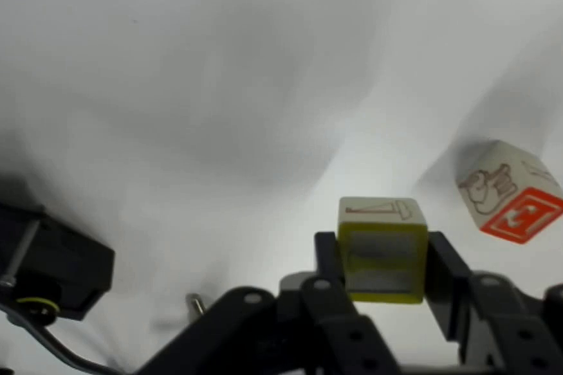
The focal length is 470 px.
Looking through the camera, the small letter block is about 0.160m away.
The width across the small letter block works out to 0.029m.
